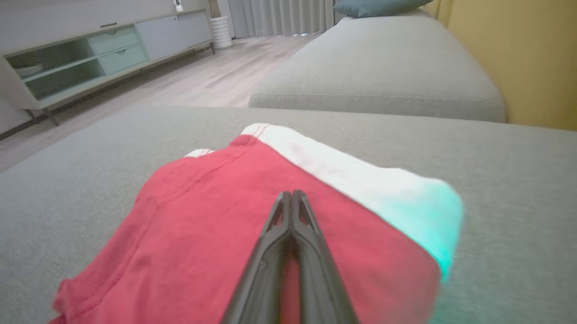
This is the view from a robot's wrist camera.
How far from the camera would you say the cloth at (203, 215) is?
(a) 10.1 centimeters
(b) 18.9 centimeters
(a) 10.1 centimeters
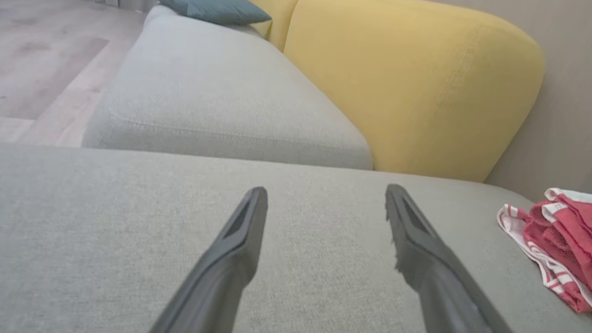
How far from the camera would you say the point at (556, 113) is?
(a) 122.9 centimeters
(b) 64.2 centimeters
(b) 64.2 centimeters
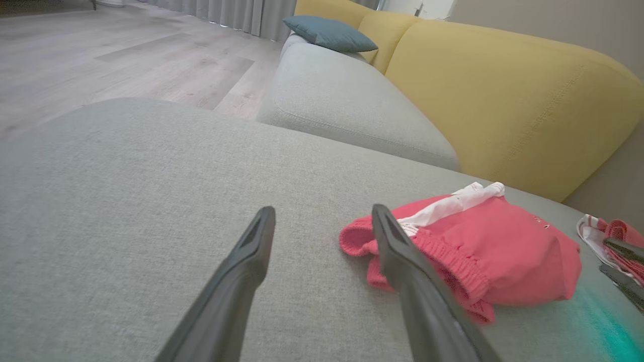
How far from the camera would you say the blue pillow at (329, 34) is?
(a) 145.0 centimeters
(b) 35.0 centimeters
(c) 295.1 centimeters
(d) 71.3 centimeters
(a) 145.0 centimeters
